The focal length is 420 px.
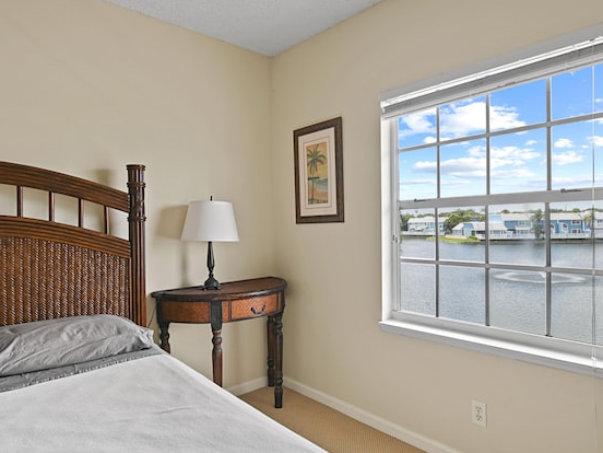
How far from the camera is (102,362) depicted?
1807 millimetres

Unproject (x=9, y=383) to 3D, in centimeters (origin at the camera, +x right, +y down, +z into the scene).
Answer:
(-109, 58, 158)

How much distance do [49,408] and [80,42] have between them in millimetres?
1991

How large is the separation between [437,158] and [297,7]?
1236mm

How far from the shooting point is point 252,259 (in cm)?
320

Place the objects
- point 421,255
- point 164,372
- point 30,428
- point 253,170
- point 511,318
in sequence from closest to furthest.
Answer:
point 30,428 → point 164,372 → point 511,318 → point 421,255 → point 253,170

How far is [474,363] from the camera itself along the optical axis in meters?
2.10

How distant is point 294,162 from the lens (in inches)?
123

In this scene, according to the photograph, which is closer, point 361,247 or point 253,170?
point 361,247

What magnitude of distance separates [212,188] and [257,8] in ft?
3.90

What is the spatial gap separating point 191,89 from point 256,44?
599mm

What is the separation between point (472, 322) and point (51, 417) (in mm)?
1877

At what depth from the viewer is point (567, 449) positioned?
5.85ft

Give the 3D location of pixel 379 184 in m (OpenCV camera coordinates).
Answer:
(0.47, -0.25, 2.54)

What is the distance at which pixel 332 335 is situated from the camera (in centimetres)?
288

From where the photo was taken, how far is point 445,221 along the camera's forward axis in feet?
7.61

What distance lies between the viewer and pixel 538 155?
195cm

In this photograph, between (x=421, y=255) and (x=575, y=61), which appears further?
(x=421, y=255)

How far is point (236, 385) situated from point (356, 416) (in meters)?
0.91

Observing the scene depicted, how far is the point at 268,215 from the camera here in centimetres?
331

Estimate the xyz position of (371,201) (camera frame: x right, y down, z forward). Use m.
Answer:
(0.43, -0.15, 2.58)

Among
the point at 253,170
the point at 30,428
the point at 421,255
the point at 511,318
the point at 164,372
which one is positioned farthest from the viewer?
the point at 253,170

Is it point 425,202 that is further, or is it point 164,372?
point 425,202
